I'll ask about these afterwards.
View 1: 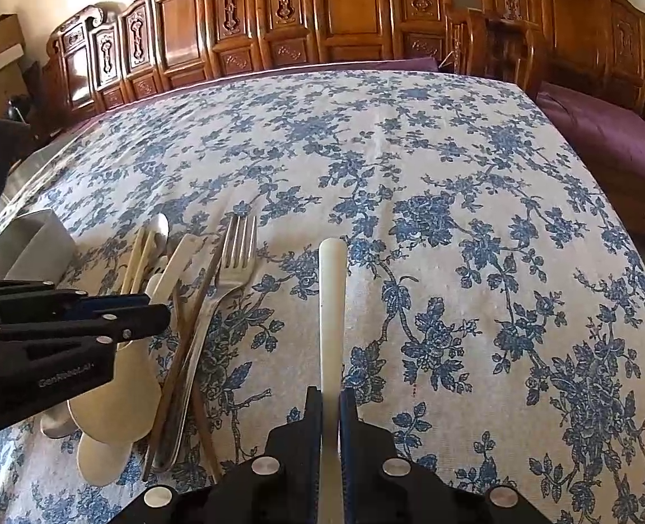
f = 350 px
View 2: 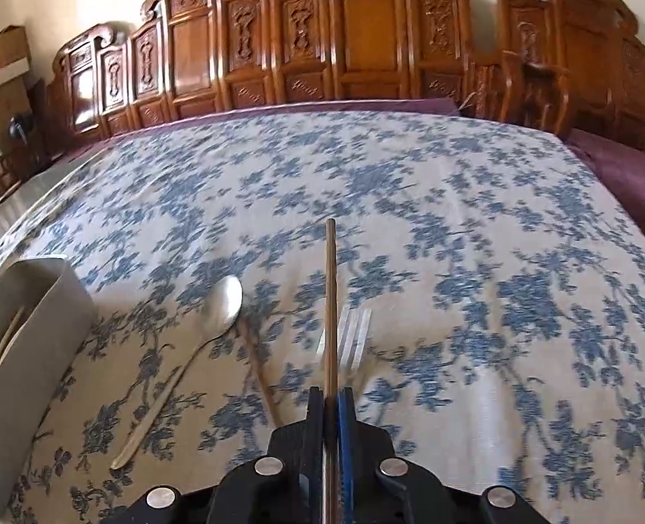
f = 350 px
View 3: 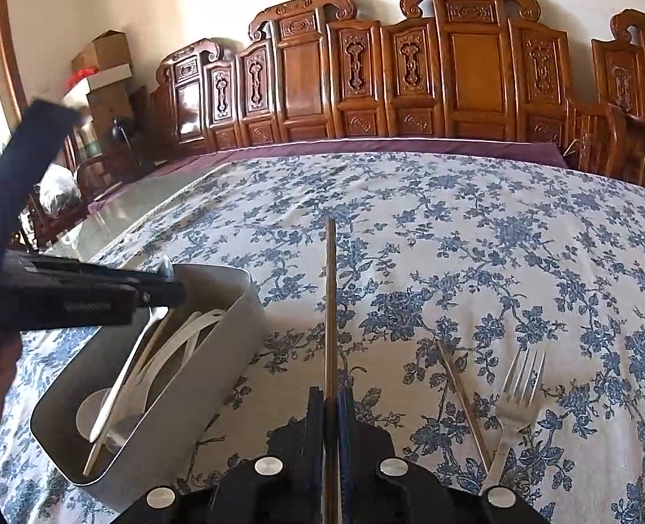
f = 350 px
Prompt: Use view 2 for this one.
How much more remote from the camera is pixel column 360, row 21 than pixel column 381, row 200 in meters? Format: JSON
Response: {"result_m": 0.683}

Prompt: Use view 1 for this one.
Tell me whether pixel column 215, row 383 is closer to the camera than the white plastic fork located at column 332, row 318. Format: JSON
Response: {"result": false}

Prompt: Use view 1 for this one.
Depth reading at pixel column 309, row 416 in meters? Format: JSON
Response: {"result_m": 0.098}

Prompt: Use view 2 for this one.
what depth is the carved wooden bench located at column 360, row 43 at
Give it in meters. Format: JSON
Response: {"result_m": 1.041}

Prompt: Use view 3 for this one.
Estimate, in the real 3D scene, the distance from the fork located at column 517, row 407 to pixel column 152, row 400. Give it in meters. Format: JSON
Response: {"result_m": 0.273}

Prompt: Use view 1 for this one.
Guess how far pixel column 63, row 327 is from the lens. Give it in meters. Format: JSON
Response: {"result_m": 0.110}

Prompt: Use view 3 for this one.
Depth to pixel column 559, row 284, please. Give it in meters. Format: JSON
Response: {"result_m": 0.272}

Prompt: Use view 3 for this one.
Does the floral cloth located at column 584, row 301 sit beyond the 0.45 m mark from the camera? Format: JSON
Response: {"result": false}

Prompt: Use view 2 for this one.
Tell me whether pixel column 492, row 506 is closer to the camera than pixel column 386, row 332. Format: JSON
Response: {"result": true}

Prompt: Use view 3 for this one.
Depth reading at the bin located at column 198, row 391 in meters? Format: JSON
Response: {"result_m": 0.207}

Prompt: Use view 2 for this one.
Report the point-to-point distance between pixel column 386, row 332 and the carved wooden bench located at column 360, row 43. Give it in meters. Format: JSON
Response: {"result_m": 1.180}

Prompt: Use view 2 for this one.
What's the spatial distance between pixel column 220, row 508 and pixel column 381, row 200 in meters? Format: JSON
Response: {"result_m": 0.297}

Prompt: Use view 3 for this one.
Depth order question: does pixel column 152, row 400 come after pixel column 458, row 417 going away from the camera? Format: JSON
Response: {"result": true}

